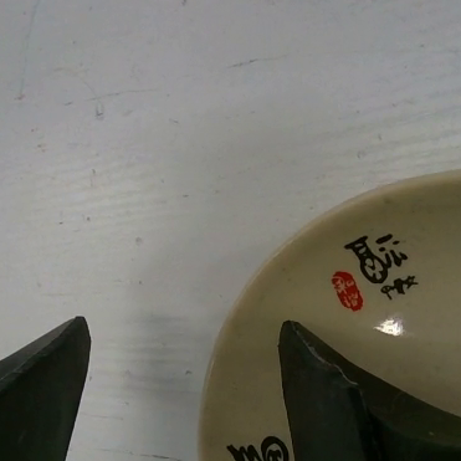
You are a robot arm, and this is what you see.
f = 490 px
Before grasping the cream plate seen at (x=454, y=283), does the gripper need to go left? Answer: no
